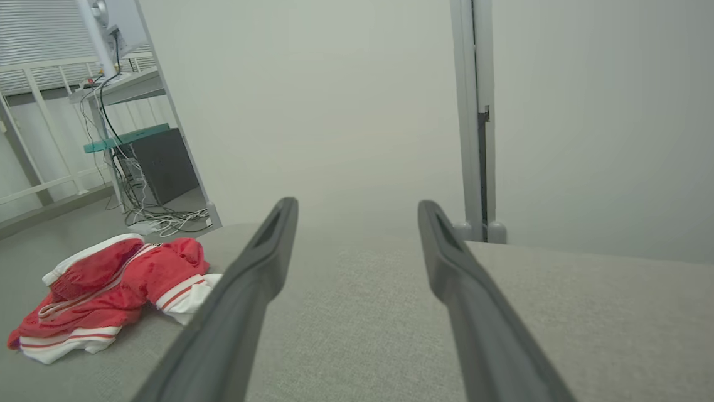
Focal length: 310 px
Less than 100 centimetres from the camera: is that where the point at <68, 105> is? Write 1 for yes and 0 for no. 0
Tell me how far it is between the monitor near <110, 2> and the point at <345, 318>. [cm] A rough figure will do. It's about 179 centimetres.
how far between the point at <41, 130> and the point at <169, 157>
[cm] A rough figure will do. Straight line: 104 centimetres.
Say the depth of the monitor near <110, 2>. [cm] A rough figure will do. 131 centimetres, roughly.
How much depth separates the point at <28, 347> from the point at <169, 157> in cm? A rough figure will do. Estimated 184 centimetres.
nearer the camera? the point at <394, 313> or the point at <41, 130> It's the point at <394, 313>.
